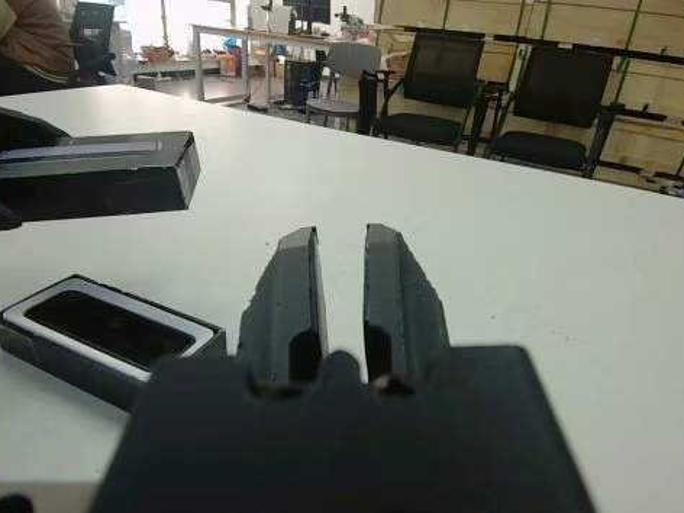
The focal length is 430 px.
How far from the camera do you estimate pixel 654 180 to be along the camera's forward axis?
2.356 meters

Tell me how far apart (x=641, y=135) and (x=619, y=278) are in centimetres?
251.3

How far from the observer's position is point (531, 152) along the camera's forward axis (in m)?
2.228

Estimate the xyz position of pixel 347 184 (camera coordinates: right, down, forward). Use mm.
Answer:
(6, -82, 489)

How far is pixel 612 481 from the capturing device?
7.38 inches

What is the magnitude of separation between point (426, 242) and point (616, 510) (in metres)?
0.238

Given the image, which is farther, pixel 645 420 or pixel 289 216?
pixel 289 216

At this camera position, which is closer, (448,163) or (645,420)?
(645,420)

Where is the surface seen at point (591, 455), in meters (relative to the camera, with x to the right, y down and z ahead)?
(0.117, 0.093, 0.198)

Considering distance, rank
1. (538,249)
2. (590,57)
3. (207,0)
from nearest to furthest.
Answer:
(538,249), (590,57), (207,0)

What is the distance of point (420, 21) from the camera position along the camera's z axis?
286.3cm

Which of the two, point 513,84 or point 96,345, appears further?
point 513,84

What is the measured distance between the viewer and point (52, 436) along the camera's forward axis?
18.5 cm

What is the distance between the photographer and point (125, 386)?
0.191 meters

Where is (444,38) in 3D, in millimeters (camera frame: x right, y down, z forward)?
(610, -1303, 2553)

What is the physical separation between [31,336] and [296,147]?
44.4cm

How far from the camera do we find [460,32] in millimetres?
2732

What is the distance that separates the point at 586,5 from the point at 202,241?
2.761 m

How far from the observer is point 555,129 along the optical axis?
245.4 centimetres

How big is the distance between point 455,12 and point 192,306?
9.981 ft

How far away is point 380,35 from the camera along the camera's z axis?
2.953 metres

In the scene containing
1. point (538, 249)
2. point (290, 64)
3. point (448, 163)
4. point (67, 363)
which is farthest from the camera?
point (290, 64)

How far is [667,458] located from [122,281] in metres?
0.323
